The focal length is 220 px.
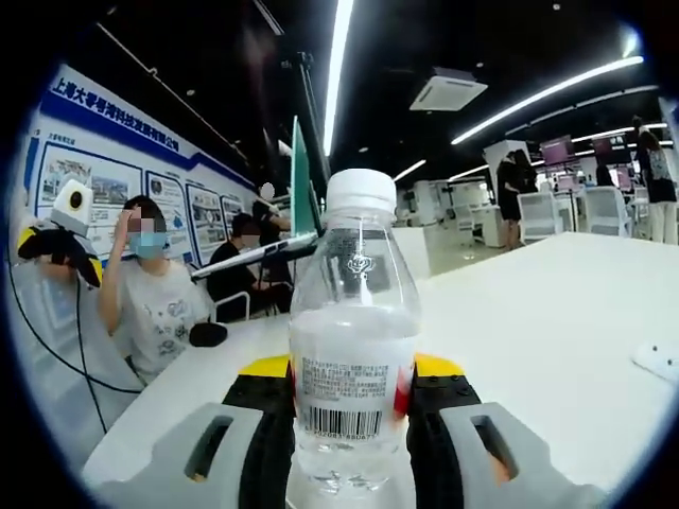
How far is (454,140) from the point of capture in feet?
13.655

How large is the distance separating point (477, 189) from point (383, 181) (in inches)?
214.87

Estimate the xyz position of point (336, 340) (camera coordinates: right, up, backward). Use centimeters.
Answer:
(-0.5, -3.0, -7.7)

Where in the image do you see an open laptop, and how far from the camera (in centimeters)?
[300,185], 42.0 centimeters

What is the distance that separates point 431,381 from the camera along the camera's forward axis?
3.18 inches

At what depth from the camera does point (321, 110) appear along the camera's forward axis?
2.662 m

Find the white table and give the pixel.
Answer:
[552, 308]

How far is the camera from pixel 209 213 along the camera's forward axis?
262.0cm

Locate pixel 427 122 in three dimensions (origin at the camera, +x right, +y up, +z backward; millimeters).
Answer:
(1454, 2598, -3528)

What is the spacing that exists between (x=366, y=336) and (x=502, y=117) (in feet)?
16.551

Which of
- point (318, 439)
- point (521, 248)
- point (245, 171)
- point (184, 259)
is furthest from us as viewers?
point (245, 171)

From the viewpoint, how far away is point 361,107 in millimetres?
2931

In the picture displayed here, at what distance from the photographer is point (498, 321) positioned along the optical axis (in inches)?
9.29

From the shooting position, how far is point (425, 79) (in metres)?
2.023

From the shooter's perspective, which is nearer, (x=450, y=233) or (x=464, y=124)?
(x=464, y=124)

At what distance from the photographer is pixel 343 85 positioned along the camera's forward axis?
7.594 feet

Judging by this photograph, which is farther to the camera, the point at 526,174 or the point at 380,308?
the point at 526,174

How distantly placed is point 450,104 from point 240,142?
138.38 inches

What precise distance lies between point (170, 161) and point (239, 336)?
8.340 feet

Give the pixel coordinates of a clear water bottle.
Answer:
[355, 328]
